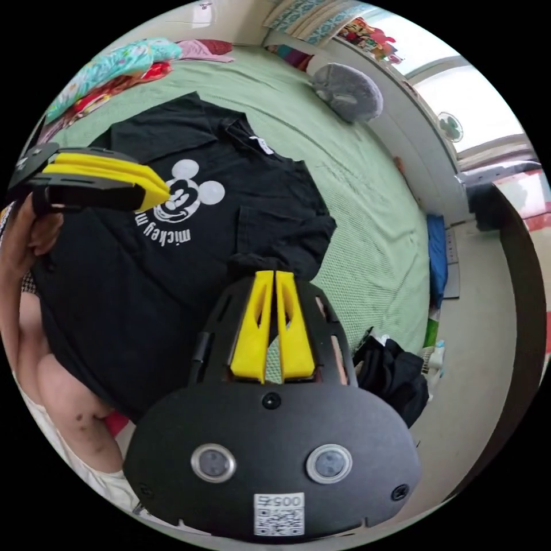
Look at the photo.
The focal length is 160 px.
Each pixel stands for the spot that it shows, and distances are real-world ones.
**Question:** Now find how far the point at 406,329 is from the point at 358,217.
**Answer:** 42.1 cm.

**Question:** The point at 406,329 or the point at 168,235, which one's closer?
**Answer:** The point at 168,235.

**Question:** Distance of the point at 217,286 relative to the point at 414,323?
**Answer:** 69.2 cm.

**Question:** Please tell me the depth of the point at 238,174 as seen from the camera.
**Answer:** 22.5 cm.

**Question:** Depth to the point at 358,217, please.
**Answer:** 34.6 cm.

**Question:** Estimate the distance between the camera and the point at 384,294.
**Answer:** 36.1 cm.

